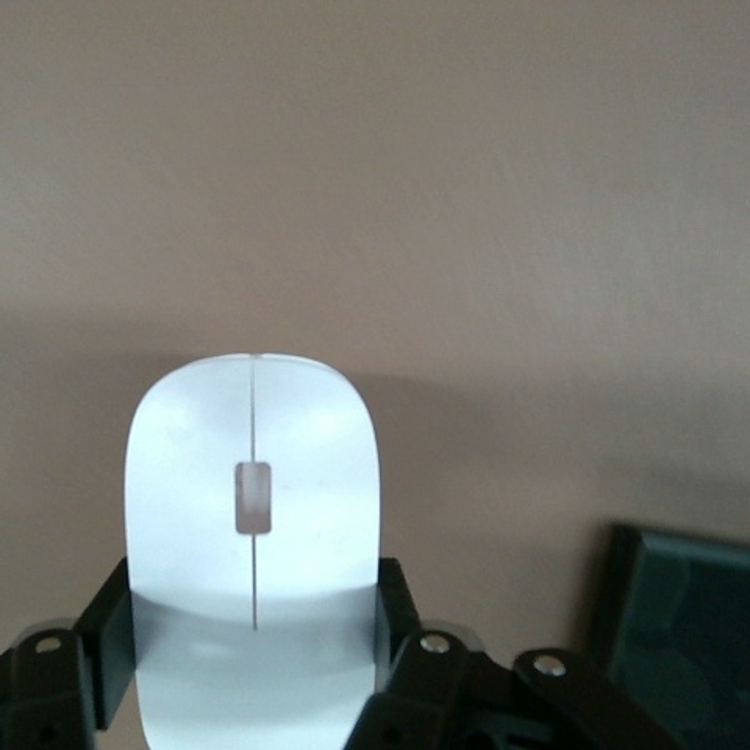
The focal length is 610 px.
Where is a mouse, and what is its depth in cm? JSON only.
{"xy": [252, 457], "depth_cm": 13.7}
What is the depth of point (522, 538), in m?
0.200
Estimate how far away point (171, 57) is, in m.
0.185
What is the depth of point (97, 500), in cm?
19.9
